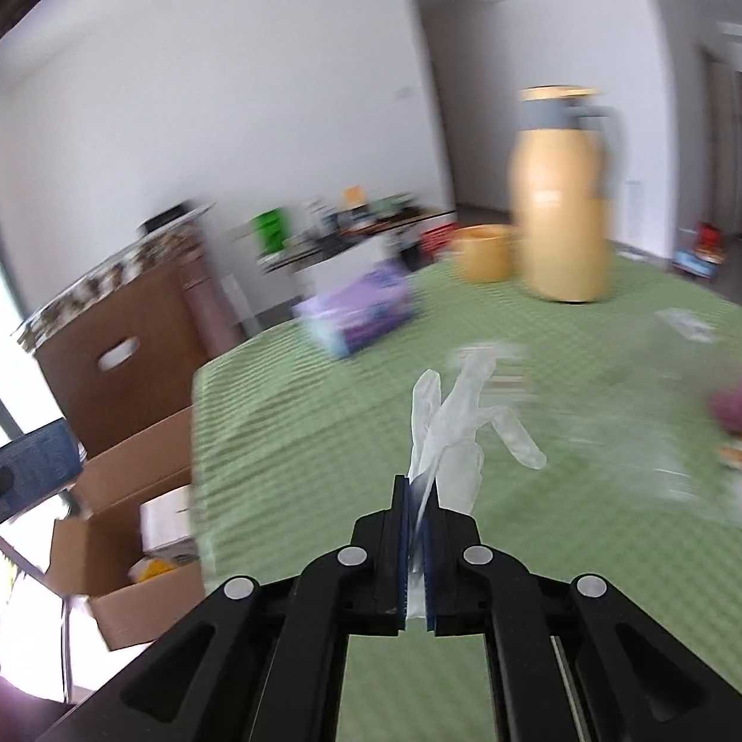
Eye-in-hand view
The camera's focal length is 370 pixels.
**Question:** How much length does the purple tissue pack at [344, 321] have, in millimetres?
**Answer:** 148 millimetres

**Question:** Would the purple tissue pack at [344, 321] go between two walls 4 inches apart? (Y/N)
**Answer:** Y

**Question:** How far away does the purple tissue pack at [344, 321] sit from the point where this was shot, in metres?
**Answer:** 0.439 metres

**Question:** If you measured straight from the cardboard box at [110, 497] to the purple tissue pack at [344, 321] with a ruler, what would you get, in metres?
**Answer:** 0.485 metres

